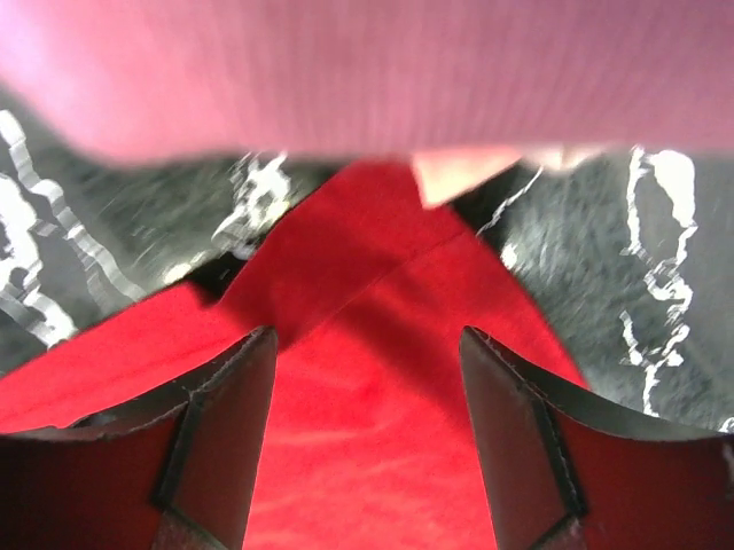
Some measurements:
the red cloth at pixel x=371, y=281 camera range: 16.1cm.
